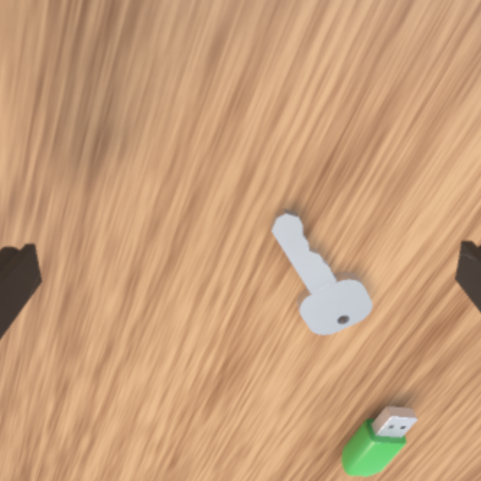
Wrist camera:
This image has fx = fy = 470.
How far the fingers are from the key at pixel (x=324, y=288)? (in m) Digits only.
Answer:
0.049
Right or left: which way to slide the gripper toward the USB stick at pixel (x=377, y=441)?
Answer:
right
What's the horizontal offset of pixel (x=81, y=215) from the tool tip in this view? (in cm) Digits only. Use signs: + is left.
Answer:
4.0
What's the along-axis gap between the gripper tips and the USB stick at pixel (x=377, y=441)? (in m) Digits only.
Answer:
0.047
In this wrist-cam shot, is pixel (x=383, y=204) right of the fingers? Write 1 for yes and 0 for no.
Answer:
1
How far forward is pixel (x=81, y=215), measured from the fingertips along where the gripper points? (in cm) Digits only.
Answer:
2.0
